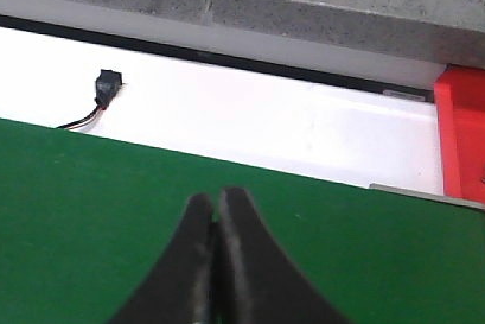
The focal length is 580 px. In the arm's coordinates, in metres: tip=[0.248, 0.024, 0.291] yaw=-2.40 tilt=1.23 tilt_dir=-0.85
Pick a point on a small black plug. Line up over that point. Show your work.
Small black plug: pixel (109, 82)
Going straight down, the gripper lands: below the image
Offset right in the image ≈ -0.091 m
Offset up in the image ≈ 0.338 m
Image right, in the arm's axes = (cos(yaw), sin(yaw)) = (cos(-2.40), sin(-2.40)) = (-0.737, -0.675)
Image up, in the arm's axes = (-sin(yaw), cos(yaw)) = (0.675, -0.737)
Move = offset right × image right + offset up × image up = -0.091 × (-0.737, -0.675) + 0.338 × (0.675, -0.737) = (0.295, -0.188) m
Target = tip + move = (0.248, 0.024) + (0.295, -0.188) = (0.543, -0.164) m
Length of the move = √(0.295² + (-0.188)²) = 0.350 m
Lined up to begin with (within 0.02 m)? 0.350 ≥ 0.02, so no
